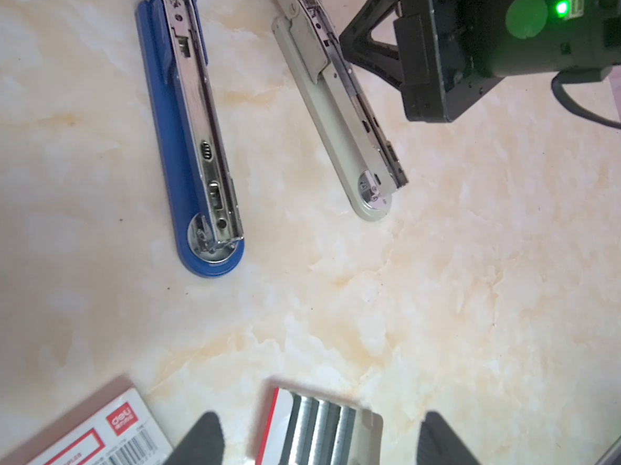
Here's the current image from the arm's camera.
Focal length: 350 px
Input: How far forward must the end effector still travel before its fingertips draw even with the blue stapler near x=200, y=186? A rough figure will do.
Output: Still 11 centimeters.
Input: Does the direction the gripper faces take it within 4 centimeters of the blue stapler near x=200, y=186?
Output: No
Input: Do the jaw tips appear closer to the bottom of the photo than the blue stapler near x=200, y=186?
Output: Yes.
